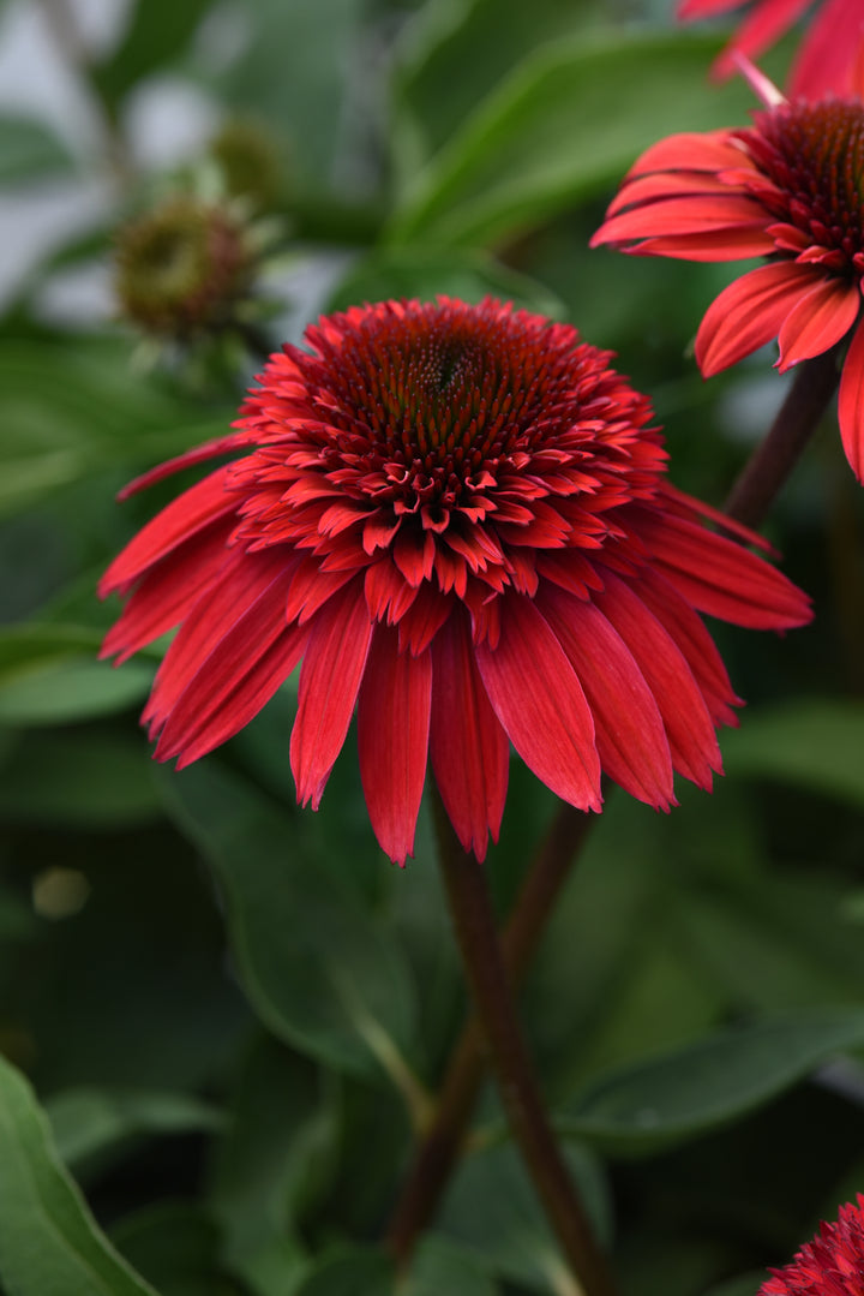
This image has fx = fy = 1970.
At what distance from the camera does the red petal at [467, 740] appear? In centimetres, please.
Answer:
That's 21.5 centimetres.
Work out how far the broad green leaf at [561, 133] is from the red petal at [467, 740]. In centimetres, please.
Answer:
Around 17.4 centimetres.
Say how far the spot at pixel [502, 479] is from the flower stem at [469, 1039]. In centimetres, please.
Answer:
My estimate is 8.5 centimetres.
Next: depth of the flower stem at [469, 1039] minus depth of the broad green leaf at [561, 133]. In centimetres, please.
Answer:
Something like -8.6 centimetres.
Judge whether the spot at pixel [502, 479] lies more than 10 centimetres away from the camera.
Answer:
Yes.
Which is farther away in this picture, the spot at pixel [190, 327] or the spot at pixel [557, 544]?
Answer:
The spot at pixel [190, 327] is the more distant one.
